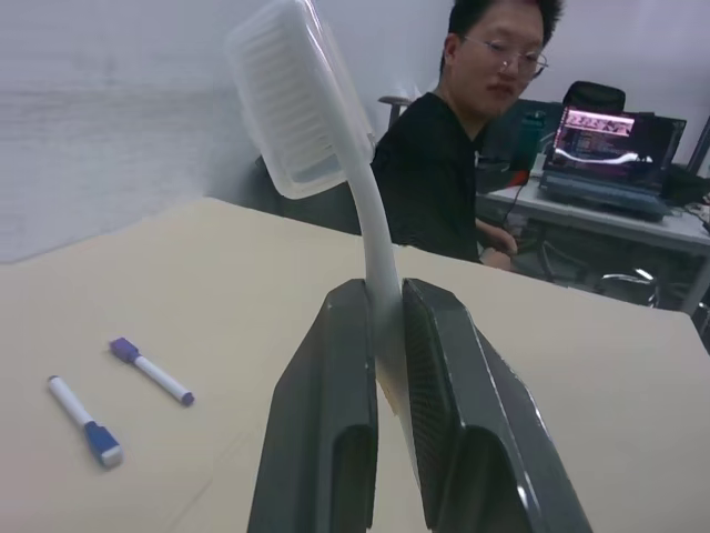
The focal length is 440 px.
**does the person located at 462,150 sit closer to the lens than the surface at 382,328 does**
No.

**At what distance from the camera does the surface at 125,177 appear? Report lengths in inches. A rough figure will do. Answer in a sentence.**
The surface at 125,177 is at a depth of 27 inches.

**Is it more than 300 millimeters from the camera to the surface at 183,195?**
Yes.

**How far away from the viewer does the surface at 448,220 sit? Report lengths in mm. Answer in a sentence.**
Seen from the camera, the surface at 448,220 lies at a depth of 891 millimeters.

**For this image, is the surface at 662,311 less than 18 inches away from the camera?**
No.

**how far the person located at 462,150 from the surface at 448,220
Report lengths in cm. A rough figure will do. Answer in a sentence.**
The 3D distance between the person located at 462,150 and the surface at 448,220 comes to 15 centimeters.

